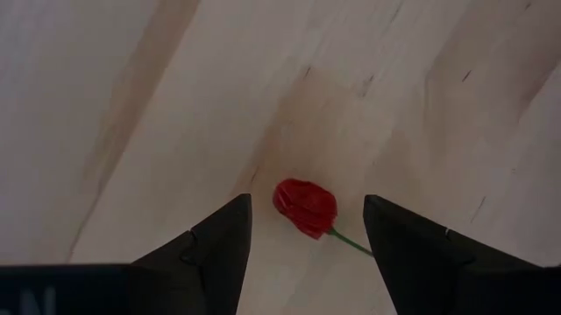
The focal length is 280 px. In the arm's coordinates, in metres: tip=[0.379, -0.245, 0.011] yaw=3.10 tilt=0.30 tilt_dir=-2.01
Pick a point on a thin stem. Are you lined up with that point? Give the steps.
Thin stem: pixel (331, 232)
Going straight down, the gripper lands at: (304, 205)
Gap right in the image ≈ 0.014 m
Gap up in the image ≈ -0.013 m
Image right, in the arm's axes = (cos(yaw), sin(yaw)) = (cos(3.10), sin(3.10)) = (-0.999, 0.042)
Image up, in the arm's axes = (-sin(yaw), cos(yaw)) = (-0.042, -0.999)
Move = gap right × image right + gap up × image up = 0.014 × (-0.999, 0.042) + (-0.013) × (-0.042, -0.999) = (-0.013, 0.014) m
Target = tip + move = (0.379, -0.245) + (-0.013, 0.014) = (0.366, -0.231) m
Distance to move = √((-0.013)² + 0.014²) = 0.019 m
Lined up (within 0.02 m)? 0.019 < 0.02, so yes
